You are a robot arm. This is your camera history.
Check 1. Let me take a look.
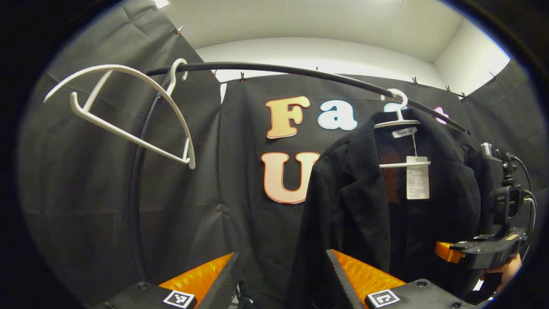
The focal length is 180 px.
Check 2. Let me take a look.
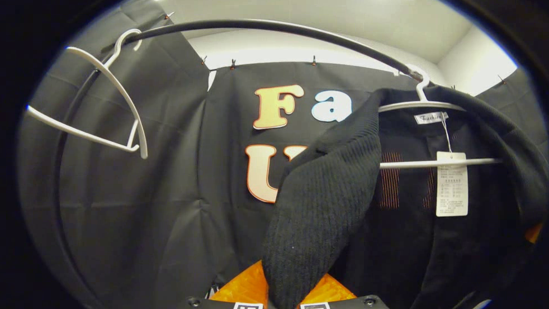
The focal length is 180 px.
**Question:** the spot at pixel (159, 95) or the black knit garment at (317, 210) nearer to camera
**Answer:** The black knit garment at (317, 210)

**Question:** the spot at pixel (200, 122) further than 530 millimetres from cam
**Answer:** Yes

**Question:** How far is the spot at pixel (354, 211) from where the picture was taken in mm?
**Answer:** 112 millimetres

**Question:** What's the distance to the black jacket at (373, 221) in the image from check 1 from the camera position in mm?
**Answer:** 248 millimetres

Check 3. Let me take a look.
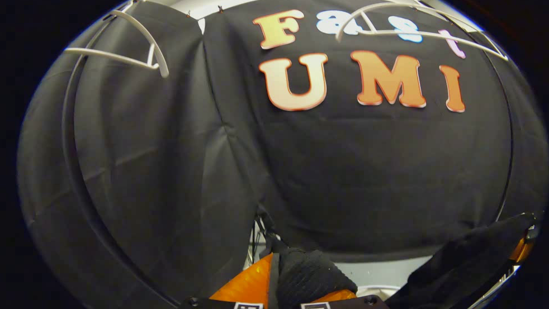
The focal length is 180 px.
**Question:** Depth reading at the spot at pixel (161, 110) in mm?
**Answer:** 559 millimetres

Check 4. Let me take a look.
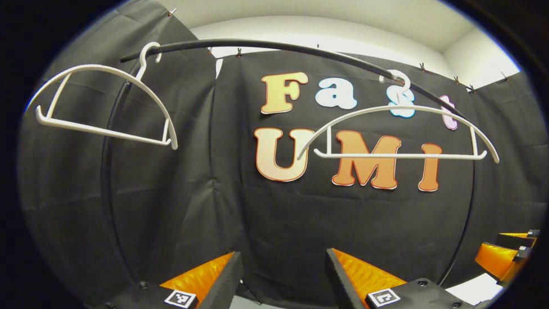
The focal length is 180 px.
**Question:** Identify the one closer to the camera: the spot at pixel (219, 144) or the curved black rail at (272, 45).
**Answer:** The curved black rail at (272, 45)

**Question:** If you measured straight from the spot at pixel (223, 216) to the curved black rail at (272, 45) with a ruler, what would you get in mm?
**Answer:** 989 millimetres

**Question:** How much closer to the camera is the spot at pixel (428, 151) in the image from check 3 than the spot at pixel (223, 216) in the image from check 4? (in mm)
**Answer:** 361 millimetres

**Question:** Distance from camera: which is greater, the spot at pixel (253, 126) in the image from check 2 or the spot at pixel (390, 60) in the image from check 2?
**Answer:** The spot at pixel (253, 126) in the image from check 2

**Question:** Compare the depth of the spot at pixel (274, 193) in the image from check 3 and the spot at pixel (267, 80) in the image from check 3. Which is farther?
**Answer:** The spot at pixel (274, 193) in the image from check 3

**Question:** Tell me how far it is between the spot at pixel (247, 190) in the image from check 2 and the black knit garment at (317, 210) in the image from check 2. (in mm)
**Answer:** 760 millimetres

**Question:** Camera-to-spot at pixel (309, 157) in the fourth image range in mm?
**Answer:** 866 millimetres

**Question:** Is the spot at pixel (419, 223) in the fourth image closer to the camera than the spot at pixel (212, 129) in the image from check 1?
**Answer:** Yes

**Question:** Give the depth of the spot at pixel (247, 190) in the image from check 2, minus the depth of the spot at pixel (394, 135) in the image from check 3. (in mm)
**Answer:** 203 millimetres

